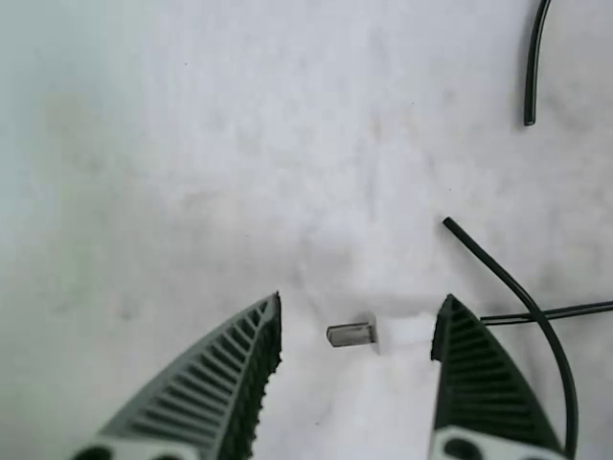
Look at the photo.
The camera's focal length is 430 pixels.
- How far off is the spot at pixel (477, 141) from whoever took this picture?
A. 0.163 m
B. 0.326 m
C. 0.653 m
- A.
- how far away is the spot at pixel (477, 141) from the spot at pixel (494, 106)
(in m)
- 0.015 m
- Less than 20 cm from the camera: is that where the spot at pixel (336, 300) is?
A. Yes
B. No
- A.
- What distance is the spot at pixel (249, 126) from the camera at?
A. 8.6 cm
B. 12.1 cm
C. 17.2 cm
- C.
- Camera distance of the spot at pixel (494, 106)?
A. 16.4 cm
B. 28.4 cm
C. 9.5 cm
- A.
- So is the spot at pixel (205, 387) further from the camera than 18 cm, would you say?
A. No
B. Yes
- A.
